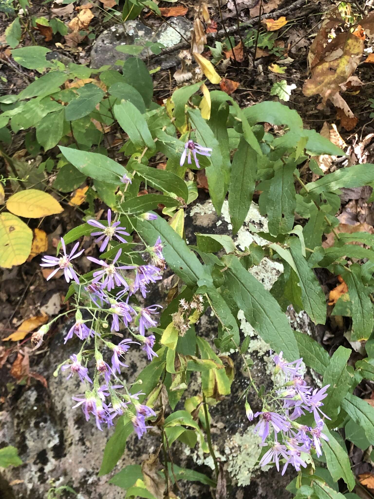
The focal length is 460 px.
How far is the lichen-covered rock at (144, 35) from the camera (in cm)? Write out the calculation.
Opposite edges: (94, 41), (189, 41)
True size ≈ 17.1 cm
Size in the image = 189 - 94 = 95 px
Distance from the camera = focal length * true size / size in the image = 460 * 17.1 / 95 = 82.8 cm
